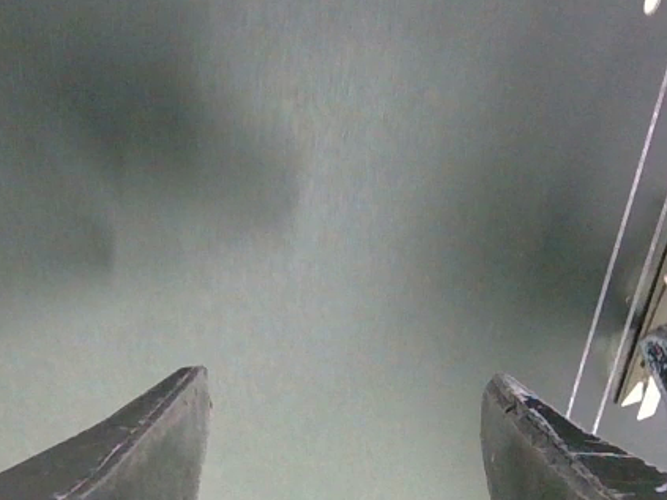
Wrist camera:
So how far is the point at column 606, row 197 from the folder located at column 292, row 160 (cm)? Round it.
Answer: I'd say 12 centimetres.
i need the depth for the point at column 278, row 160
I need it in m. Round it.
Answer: That's 0.18 metres.
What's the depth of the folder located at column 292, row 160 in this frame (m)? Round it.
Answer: It's roughly 0.18 metres from the lens.
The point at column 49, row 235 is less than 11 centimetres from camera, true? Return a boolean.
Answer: False
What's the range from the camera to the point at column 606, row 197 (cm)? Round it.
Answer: It's about 24 centimetres away.
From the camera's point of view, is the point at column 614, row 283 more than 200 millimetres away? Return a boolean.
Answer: True
